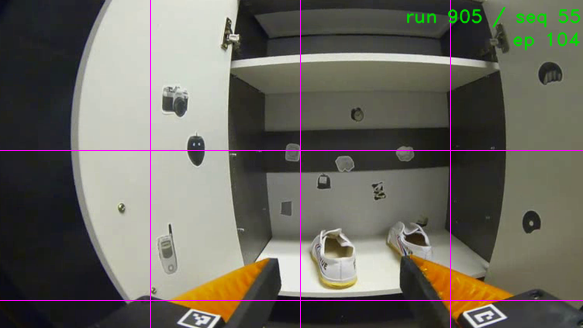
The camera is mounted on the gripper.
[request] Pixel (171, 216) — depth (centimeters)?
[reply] approx. 23.9 centimetres
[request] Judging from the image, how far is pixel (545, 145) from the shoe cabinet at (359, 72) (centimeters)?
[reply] approx. 34.8 centimetres
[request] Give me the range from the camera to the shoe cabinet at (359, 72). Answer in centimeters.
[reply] approx. 41.4 centimetres
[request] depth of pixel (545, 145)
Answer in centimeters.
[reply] approx. 19.7 centimetres
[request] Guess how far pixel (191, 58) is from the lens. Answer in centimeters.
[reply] approx. 26.1 centimetres
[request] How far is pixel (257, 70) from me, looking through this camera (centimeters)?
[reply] approx. 41.3 centimetres
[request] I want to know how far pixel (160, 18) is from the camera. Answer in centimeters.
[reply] approx. 18.7 centimetres
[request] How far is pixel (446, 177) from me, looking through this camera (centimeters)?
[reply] approx. 57.6 centimetres
